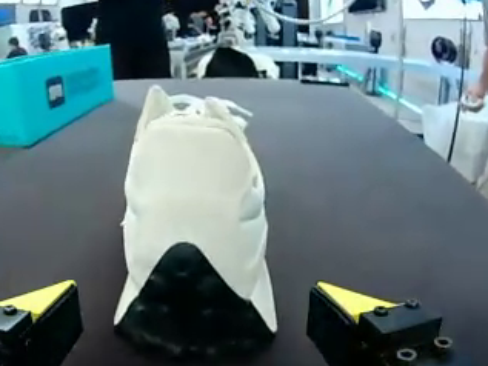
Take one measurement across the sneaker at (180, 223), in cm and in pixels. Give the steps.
Physical size ≈ 6.4 cm
Edge pixels: (125, 219), (266, 230)
Size in the image = sqrt((266 - 125)^2 + (230 - 219)^2) = 141 px
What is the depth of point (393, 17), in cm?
357.2
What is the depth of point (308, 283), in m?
0.203
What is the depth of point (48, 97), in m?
0.525
